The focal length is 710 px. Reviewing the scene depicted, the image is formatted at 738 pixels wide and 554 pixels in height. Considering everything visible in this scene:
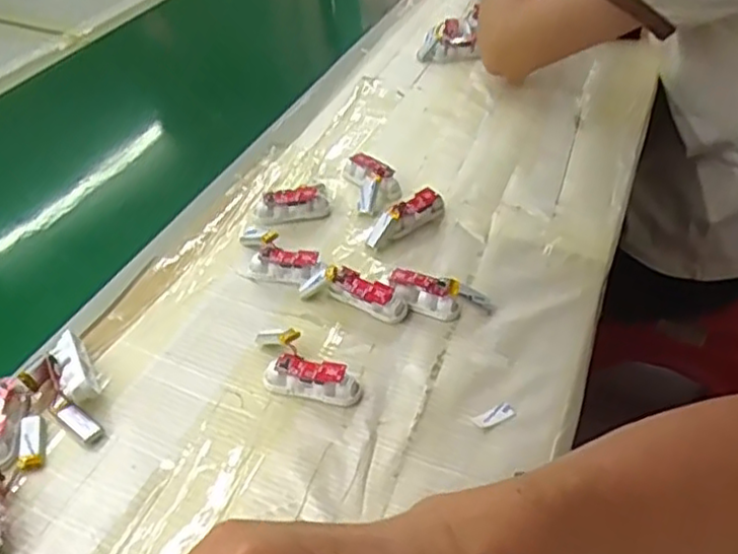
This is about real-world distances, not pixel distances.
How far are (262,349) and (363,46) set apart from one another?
490mm

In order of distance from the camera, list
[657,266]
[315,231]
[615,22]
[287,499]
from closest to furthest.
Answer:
[287,499] < [315,231] < [615,22] < [657,266]

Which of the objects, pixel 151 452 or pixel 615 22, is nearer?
pixel 151 452

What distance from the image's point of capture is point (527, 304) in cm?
51.1

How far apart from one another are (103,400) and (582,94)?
57.0 cm

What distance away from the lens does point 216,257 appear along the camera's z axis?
21.69 inches

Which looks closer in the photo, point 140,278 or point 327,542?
point 327,542

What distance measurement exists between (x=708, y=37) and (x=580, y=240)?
0.308m

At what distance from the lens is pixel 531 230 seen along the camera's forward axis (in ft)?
1.864

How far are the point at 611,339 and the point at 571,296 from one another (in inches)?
19.82

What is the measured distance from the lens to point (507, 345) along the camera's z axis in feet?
1.578

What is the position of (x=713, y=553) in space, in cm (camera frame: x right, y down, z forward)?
(14.5, 11.6, 29.9)

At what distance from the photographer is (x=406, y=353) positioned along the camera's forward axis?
1.563 ft

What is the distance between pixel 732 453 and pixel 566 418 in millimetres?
145

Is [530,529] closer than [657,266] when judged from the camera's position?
Yes

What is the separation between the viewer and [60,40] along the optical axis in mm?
863

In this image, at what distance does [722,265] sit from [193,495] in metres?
0.688

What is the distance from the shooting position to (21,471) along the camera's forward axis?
1.335 feet

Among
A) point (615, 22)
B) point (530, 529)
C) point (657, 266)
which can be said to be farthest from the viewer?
point (657, 266)

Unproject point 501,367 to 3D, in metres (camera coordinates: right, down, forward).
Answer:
(0.087, 0.060, 0.467)

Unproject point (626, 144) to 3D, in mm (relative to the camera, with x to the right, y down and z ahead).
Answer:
(246, -126, 676)

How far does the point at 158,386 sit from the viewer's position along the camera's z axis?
1.494ft

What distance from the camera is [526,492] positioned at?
0.273 meters
